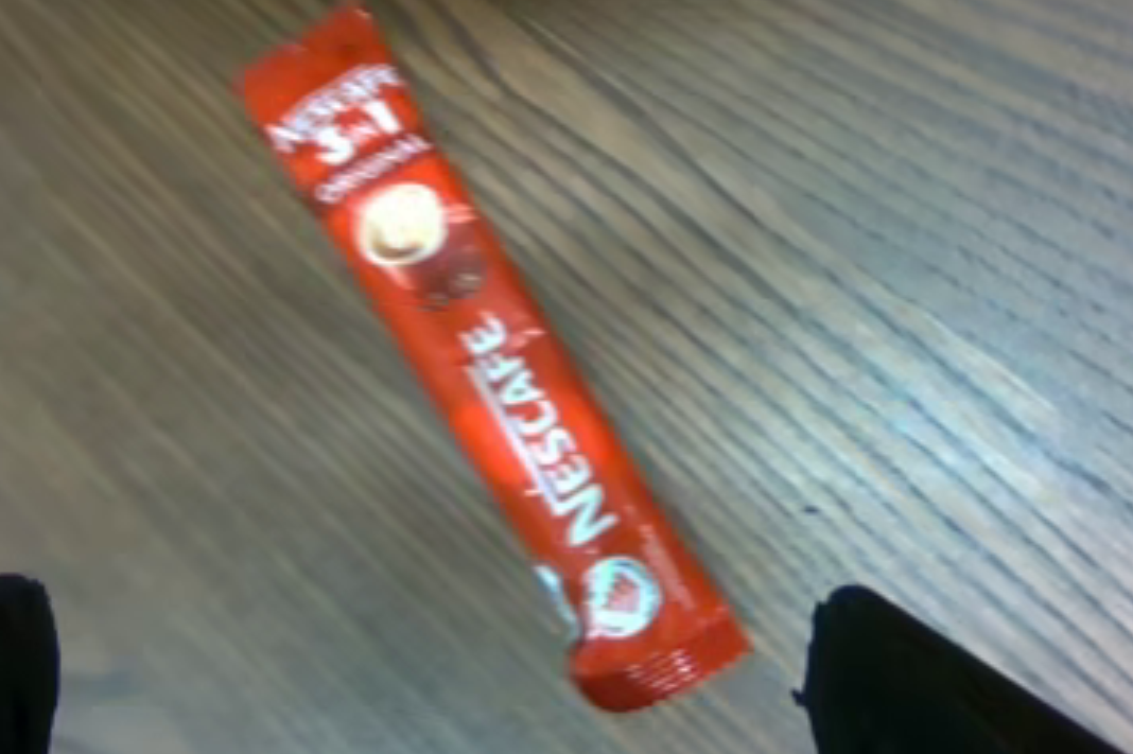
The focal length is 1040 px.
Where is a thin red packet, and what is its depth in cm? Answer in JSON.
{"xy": [657, 637], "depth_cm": 19.2}
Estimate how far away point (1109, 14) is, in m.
0.204
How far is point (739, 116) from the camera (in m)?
0.215
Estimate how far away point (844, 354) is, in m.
0.204
